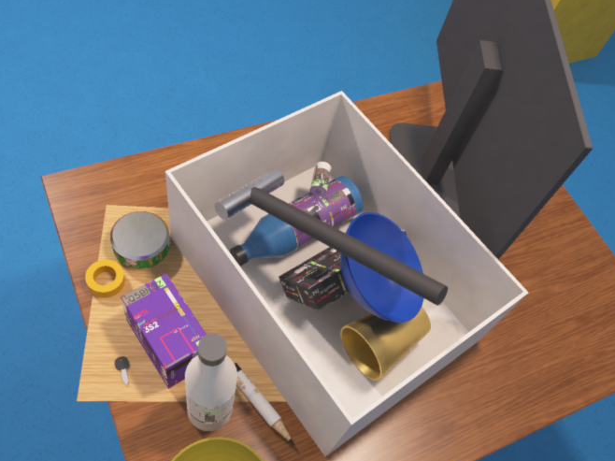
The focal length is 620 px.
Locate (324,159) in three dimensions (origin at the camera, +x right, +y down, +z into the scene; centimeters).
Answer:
(3.0, -12.2, 106.5)

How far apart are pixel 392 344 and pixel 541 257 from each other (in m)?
0.371

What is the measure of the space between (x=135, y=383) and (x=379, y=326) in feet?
1.110

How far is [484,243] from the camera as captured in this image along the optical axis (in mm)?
860

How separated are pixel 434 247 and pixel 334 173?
0.237 meters

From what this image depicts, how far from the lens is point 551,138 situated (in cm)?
70.1

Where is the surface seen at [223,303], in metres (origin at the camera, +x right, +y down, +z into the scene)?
(-0.119, 0.104, 0.881)

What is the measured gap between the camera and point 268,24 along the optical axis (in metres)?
2.236

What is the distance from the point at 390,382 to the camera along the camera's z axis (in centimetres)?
88.2

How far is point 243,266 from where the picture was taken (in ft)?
3.104

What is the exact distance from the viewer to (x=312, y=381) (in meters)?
0.716

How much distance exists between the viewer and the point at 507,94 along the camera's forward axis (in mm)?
830

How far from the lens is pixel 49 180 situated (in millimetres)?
980

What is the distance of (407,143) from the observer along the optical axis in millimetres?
1120

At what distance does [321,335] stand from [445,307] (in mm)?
205

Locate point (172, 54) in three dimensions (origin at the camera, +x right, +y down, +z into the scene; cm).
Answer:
(-45.3, -58.9, 209.0)

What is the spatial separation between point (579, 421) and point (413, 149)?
974 mm
